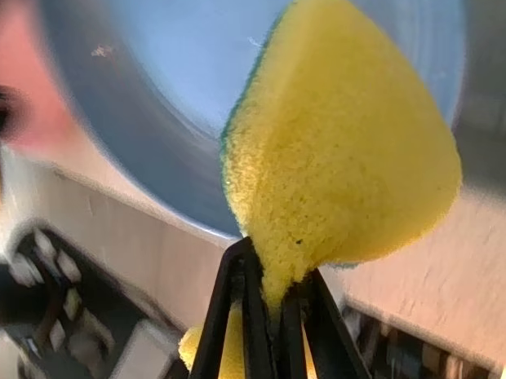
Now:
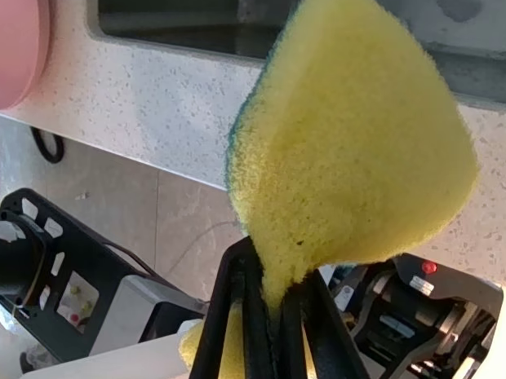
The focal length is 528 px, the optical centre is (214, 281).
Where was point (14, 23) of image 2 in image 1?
[42, 68]
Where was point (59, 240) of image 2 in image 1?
[75, 282]
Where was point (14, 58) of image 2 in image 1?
[40, 102]
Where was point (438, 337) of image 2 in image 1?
out of view
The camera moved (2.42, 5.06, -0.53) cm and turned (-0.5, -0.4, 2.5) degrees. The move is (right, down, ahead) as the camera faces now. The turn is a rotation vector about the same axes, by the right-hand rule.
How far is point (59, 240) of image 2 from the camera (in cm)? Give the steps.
Same point in image 1: (75, 282)
Lens distortion: small
Corrected for the turn = (75, 282) rotated by (0.5, 0.4, -2.5) degrees = (79, 283)
Parallax in y = 283 − 240 = 43 px
Pixels from centre = 283 − 281 = 2 px
Depth = (focal length × move down − pixels from centre × move ahead) / parallax = (528 × 5.06 − 2 × (-0.53)) / 43 = (2671.68 − (-1.06)) / 43 = 2672.74 / 43 = 62.2 cm
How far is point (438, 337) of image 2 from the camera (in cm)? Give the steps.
Same point in image 1: out of view, so can't triangulate
Depth ≈ 106.4 cm
